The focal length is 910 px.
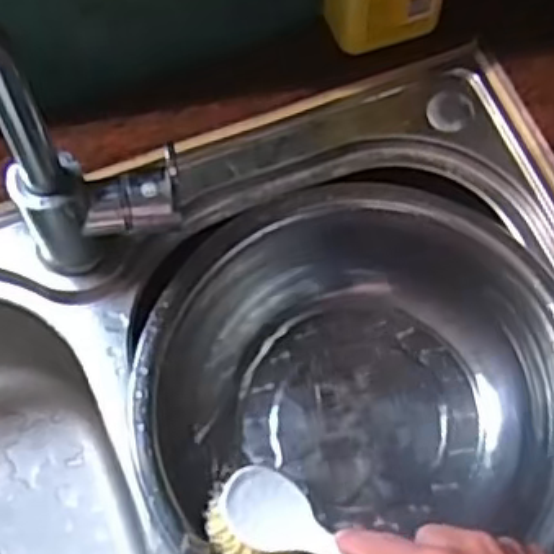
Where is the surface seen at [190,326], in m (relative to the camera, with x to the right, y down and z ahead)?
(-0.062, 0.035, 0.679)

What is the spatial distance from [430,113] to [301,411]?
0.253m

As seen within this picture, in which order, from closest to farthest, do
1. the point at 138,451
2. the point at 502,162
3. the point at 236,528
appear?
the point at 236,528, the point at 138,451, the point at 502,162

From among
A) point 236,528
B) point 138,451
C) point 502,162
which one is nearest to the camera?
point 236,528

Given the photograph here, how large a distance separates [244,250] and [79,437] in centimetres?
24.1

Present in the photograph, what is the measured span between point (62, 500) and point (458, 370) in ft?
1.143

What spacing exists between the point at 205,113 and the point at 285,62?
8.5 cm

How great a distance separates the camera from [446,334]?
71.9 centimetres

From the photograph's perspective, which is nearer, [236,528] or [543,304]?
[236,528]

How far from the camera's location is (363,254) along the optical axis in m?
0.710

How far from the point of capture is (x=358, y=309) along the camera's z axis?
0.725 metres

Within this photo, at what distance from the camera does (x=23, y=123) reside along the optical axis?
0.497 metres

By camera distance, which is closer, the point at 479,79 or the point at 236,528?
the point at 236,528

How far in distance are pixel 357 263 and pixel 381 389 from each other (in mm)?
100

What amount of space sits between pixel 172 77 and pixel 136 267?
0.488 feet

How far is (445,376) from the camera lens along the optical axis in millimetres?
717

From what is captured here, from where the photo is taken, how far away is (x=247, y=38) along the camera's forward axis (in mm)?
690

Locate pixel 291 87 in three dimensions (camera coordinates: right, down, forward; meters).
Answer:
(0.012, -0.156, 0.737)

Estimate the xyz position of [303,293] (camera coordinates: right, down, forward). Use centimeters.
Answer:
(2.1, 1.2, 71.5)

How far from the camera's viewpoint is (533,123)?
68.6 cm

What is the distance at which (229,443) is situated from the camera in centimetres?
69.2

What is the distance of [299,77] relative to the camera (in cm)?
73.6

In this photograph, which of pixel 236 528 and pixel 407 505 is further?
pixel 407 505
